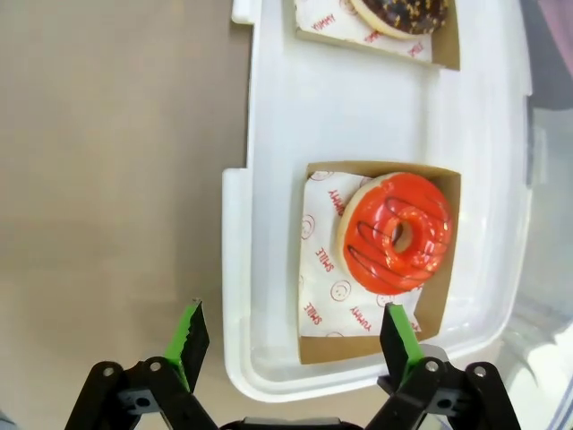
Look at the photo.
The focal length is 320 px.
(1) What's the depth to the red donut at x=396, y=233? (Unit: cm) Return JSON.
Solution: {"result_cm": 23.3}
(2) Of the two, the spot at pixel x=540, y=192 and the spot at pixel x=108, y=125, which one is farther back? Return JSON.
Solution: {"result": "spot at pixel x=540, y=192"}
(3) Camera-to-spot at pixel x=370, y=120 range? (Unit: cm) Return JSON.
Solution: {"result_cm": 23.8}
(4) I need to know if the spot at pixel x=408, y=208 is closer than 11 centimetres to the camera. Return JSON.
Solution: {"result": false}
(5) Could you figure out which of the spot at pixel x=535, y=192 and the spot at pixel x=204, y=210 is farther away? Return JSON.
Solution: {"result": "spot at pixel x=535, y=192"}
(6) What depth would a depth sensor at the camera report for the spot at pixel x=301, y=92? (Unit: cm) Return JSON.
Solution: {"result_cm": 22.1}
(7) What's the straight distance from the red donut at x=396, y=233 over to the spot at pixel x=204, y=210? (Unit: cm) Return JSON.
Solution: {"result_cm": 14.0}
